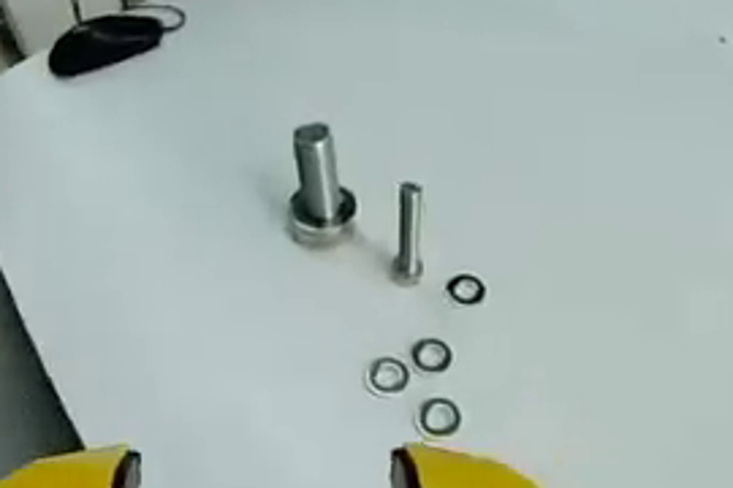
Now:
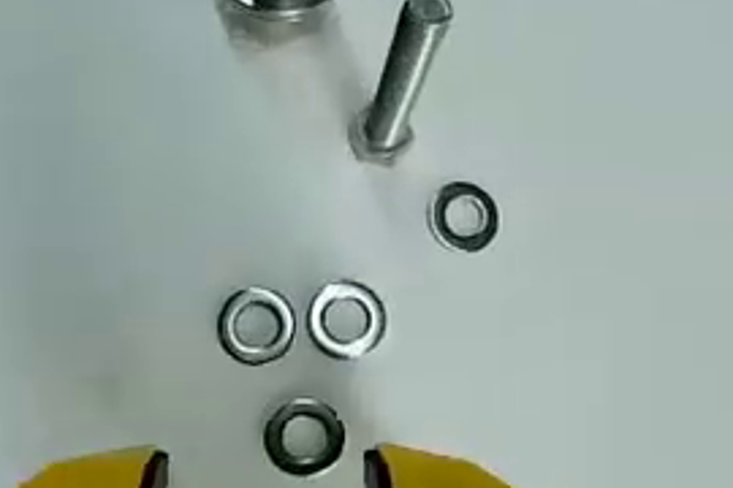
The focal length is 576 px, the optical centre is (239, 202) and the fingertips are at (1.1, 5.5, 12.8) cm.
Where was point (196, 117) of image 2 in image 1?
[305, 295]
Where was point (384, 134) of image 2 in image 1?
[409, 267]
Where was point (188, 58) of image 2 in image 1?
[286, 268]
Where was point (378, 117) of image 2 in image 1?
[404, 259]
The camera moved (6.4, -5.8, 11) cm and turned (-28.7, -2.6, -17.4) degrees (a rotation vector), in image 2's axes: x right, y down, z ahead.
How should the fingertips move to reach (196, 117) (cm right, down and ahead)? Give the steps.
Same point in image 1: (305, 295)
Lens distortion: small
Corrected for the turn = (305, 295) rotated by (28.7, 2.6, 17.4) degrees = (348, 23)
Parallax in x = 348 - 196 = 152 px
Pixels from centre = 348 - 239 = 109 px
Depth = (focal length * move right - pixels from centre * move ahead) / parallax = (576 * 6.4 - 109 * 11) / 152 = (3686.4 - 1199) / 152 = 2487.4 / 152 = 16.4 cm
Right of the camera = (x - centre x) * depth / focal length = (196 - 239) * 16.4 / 576 = -1.2 cm
Down from the camera = (y - centre y) * depth / focal length = (117 - 202) * 16.4 / 576 = -2.4 cm
Offset = (right, down, depth) - fingertips = (-1.2, -2.4, 16.4) - (1.1, 5.5, 12.8) = (-2.3, -7.9, 3.6) cm
Between the fingers? no
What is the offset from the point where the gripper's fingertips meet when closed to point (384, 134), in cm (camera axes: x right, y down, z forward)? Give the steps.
Same point in image 1: (409, 267)
Lens distortion: too large to triangulate
Depth by eye ~ 14.5 cm
Right of the camera = (x - centre x) * depth / focal length = (384 - 239) * 14.5 / 576 = 3.7 cm
Down from the camera = (y - centre y) * depth / focal length = (134 - 202) * 14.5 / 576 = -1.7 cm
Offset = (right, down, depth) - fingertips = (3.7, -1.7, 14.5) - (1.1, 5.5, 12.8) = (2.6, -7.2, 1.7) cm
Between the fingers? no
